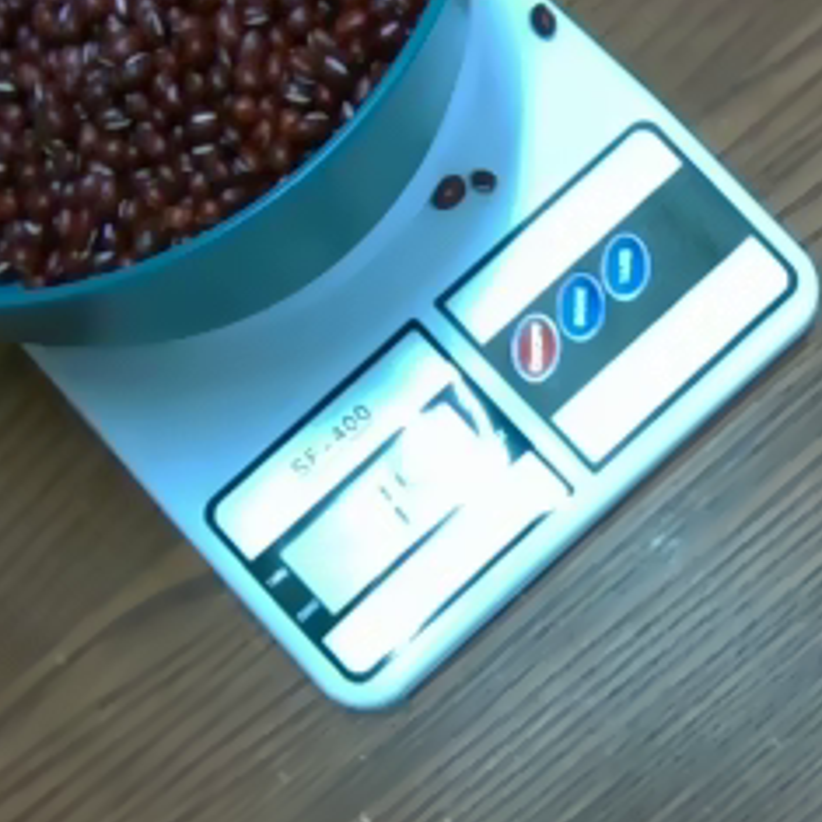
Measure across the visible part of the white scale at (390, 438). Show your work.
Physical span ≈ 15.2 cm
Edges: (193, 545), (674, 117)
Span in the image = √((674 − 193)² + (545 − 117)²) = 644 px
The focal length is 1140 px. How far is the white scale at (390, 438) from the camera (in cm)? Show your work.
Distance from the camera = focal length × physical span / span in the image = 1140 × 15.2 / 644 = 26.9 cm
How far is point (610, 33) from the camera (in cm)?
30.0
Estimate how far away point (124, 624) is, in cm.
28.3
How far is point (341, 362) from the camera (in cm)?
26.6
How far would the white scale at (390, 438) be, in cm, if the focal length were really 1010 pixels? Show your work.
Distance from the camera = focal length × physical span / span in the image = 1010 × 15.2 / 644 = 23.8 cm
